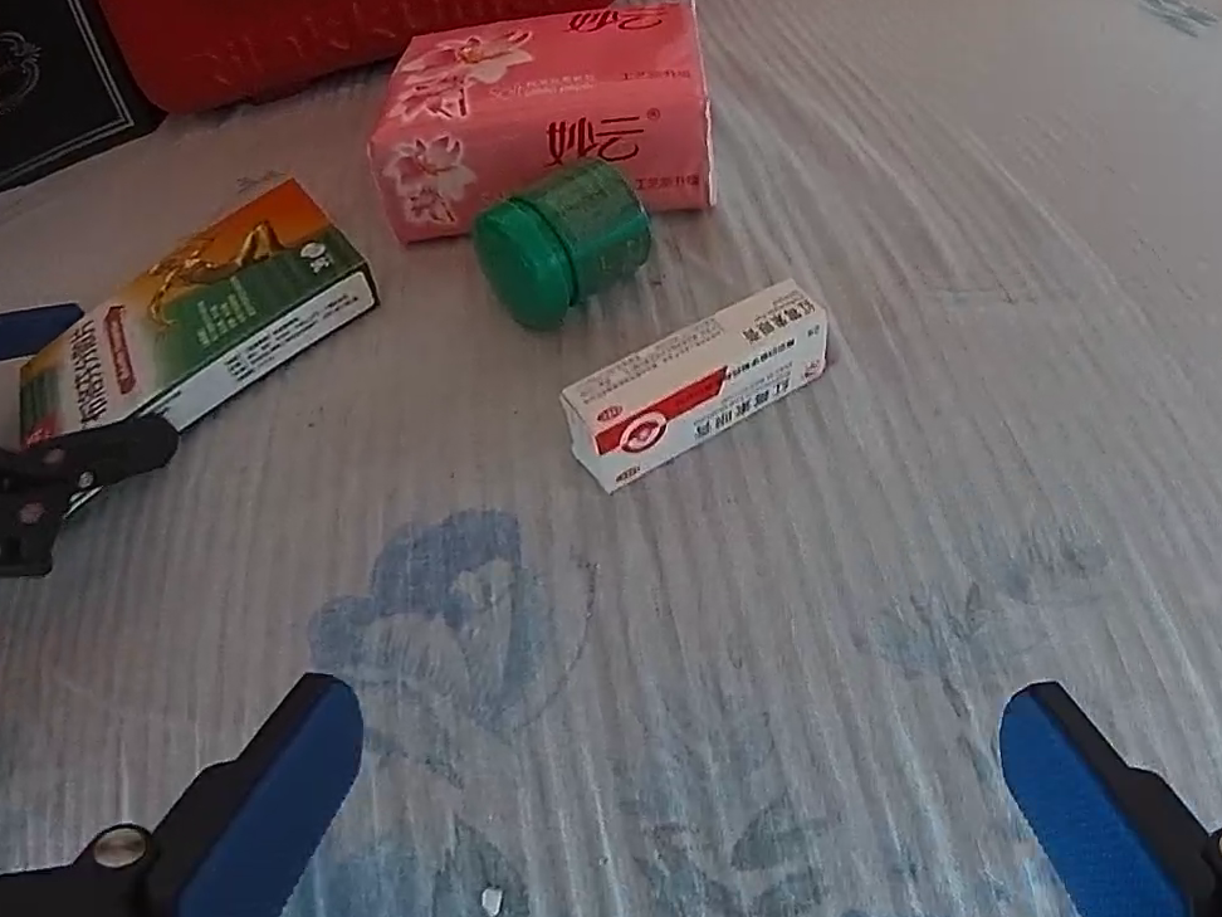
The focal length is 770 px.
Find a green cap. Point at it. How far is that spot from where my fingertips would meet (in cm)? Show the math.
Where the fingertips would meet: at (681, 674), depth ≈ 12.9 cm
Green cap: at (524, 259), depth ≈ 20.8 cm
Ahead = object depth − fingertip depth = 20.8 − 12.9 = 7.9 cm
Right of the fingertips ≈ -4.3 cm
Down from the fingertips ≈ -9.3 cm
Total distance = √(ahead² + right² + down²) = √(7.9² + (-4.3)² + (-9.3)²) = 12.9 cm
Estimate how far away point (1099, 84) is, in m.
0.325
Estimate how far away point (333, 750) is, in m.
0.097
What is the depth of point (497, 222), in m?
0.209
